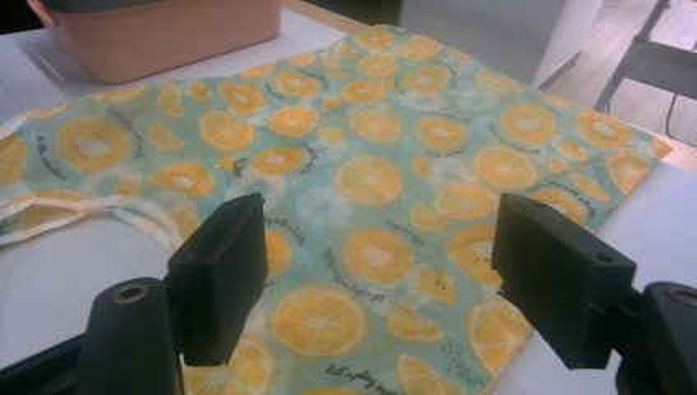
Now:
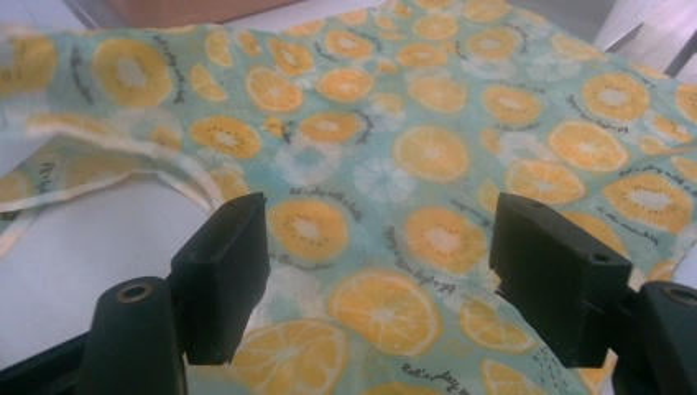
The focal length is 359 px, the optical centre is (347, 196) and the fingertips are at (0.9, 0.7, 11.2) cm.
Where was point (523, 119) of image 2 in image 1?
[451, 145]
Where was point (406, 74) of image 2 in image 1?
[349, 109]
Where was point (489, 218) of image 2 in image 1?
[418, 235]
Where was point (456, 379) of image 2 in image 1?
[373, 377]
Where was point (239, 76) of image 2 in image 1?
[192, 123]
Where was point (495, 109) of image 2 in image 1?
[427, 138]
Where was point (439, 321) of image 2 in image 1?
[368, 324]
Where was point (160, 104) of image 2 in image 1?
[121, 162]
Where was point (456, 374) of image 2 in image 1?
[374, 373]
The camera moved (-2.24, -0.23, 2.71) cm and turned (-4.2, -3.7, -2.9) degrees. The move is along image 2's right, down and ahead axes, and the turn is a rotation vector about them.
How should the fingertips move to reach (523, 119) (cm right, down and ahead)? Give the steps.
Same point in image 1: (451, 145)
Lens distortion: small
Corrected for the turn = (451, 145) rotated by (4.2, 3.7, 2.9) degrees = (481, 123)
Disparity in x = 481 - 523 = -42 px
Pixels from centre = 481 - 347 = 134 px
Depth = (focal length * move right - pixels from centre * move ahead) / disparity = (359 * (-2.24) - 134 * 2.71) / (-42) = (-804.16 - 363.14) / (-42) = -1167.3 / (-42) = 27.8 cm
Right of the camera ~ 13.8 cm
Down from the camera ~ -6.1 cm
From the fingertips = (right, down, depth) - fingertips = (13.8, -6.1, 27.8) - (0.9, 0.7, 11.2) = (12.9, -6.8, 16.6) cm
Would the fingertips close on that exact spot? no
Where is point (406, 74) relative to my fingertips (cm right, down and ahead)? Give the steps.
Same point in image 1: (349, 109)
Lens distortion: small
Corrected for the turn = (349, 109) rotated by (4.2, 3.7, 2.9) degrees = (378, 81)
Disparity in x = 378 - 406 = -28 px
Pixels from centre = 378 - 347 = 31 px
Depth = (focal length * move right - pixels from centre * move ahead) / disparity = (359 * (-2.24) - 31 * 2.71) / (-28) = (-804.16 - 84.01) / (-28) = -888.17 / (-28) = 31.7 cm
Right of the camera = (x - centre x) * depth / focal length = (406 - 347) * 31.7 / 359 = 5.2 cm
Down from the camera = (y - centre y) * depth / focal length = (74 - 196) * 31.7 / 359 = -10.8 cm
From the fingertips = (right, down, depth) - fingertips = (5.2, -10.8, 31.7) - (0.9, 0.7, 11.2) = (4.3, -11.5, 20.5) cm
Would the fingertips close on that exact spot? no
